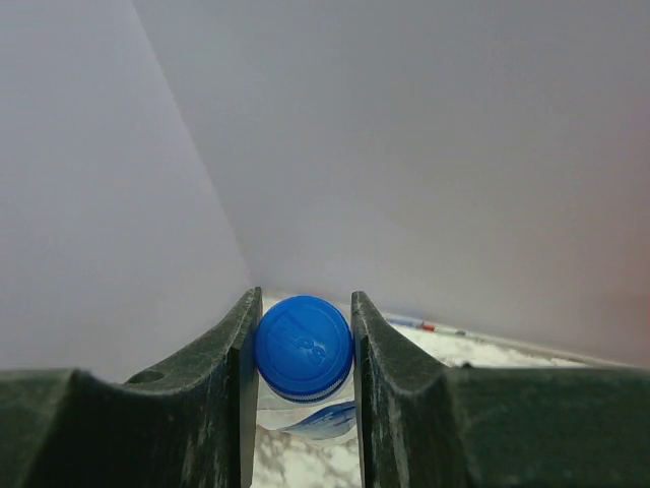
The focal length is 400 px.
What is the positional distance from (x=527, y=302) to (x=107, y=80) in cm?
94.6

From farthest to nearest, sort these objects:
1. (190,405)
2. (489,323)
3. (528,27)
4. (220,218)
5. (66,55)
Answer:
(220,218)
(489,323)
(66,55)
(528,27)
(190,405)

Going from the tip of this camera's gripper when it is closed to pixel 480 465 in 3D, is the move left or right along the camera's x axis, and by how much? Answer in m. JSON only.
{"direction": "right", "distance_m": 0.019}

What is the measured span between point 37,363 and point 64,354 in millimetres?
47

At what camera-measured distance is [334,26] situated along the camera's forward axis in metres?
0.658

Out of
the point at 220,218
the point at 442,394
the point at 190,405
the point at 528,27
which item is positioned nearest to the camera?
the point at 442,394

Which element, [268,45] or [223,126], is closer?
[268,45]

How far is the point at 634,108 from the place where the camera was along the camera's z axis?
53.0cm

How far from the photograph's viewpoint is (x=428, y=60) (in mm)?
619

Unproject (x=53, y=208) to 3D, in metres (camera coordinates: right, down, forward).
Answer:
(-0.503, -0.069, 0.720)

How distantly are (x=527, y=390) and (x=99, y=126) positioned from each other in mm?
913

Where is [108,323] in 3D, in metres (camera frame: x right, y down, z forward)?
(-0.462, 0.161, 0.829)

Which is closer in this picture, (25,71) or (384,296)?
(25,71)

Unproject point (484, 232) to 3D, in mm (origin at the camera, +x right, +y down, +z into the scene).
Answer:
(296, -28, 749)

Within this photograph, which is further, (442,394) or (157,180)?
(157,180)

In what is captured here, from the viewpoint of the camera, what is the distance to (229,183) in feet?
3.357

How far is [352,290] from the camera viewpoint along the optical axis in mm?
1032

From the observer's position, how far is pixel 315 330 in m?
0.121

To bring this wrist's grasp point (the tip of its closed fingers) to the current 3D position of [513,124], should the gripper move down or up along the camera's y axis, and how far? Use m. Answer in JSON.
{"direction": "up", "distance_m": 0.210}

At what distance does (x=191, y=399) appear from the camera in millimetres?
66

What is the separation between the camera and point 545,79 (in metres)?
0.559

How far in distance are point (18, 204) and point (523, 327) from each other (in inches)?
38.67

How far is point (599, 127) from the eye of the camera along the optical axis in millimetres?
562

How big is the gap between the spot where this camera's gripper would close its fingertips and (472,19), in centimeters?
57.1

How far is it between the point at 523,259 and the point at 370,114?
1.289 feet

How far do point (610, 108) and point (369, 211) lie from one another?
1.483 ft

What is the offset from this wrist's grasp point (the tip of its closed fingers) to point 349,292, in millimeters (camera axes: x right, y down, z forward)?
(62, 99, 892)
